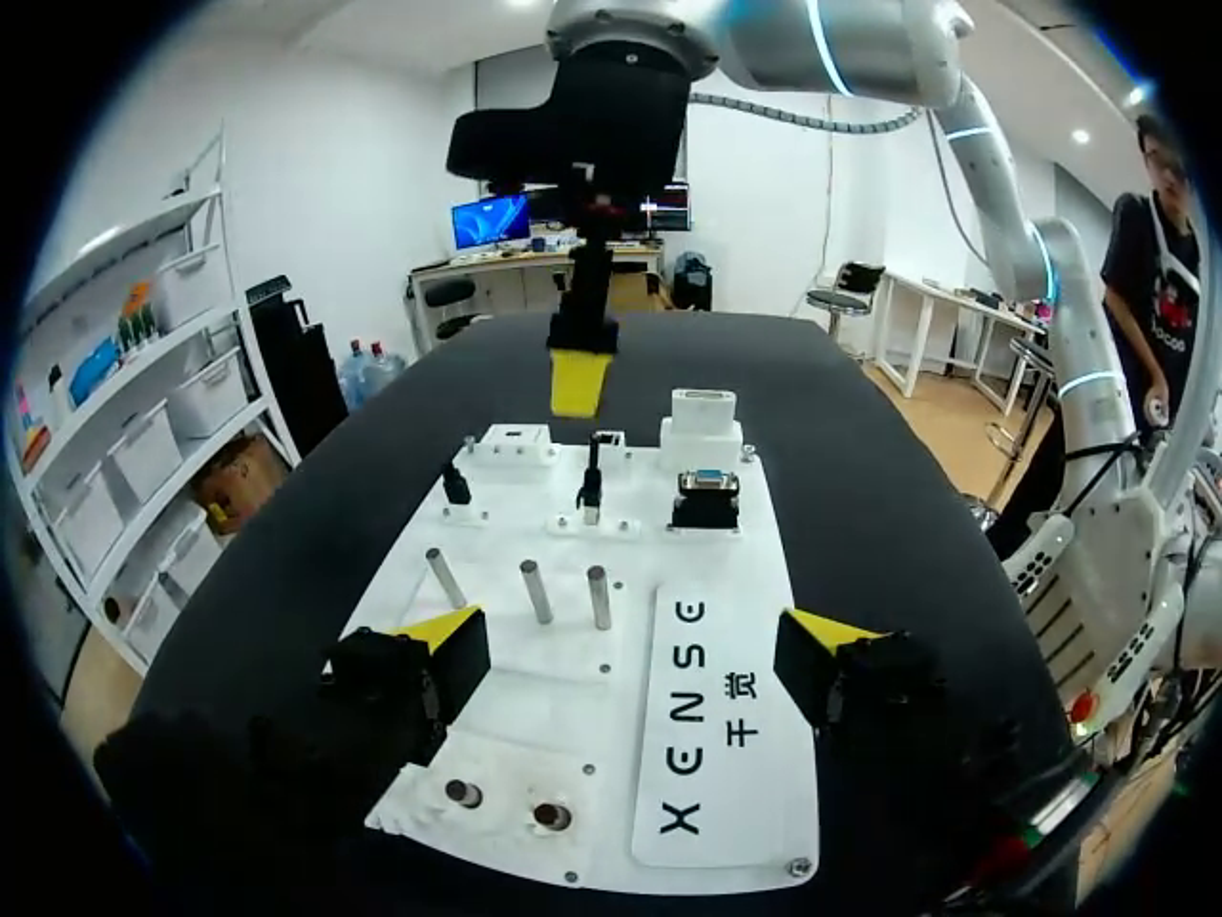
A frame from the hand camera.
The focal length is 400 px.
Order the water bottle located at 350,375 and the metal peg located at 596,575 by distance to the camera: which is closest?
Going with the metal peg.
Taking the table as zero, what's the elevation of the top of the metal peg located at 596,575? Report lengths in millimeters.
Its top is 47 mm up.
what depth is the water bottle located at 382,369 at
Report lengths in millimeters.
Around 1678 mm.
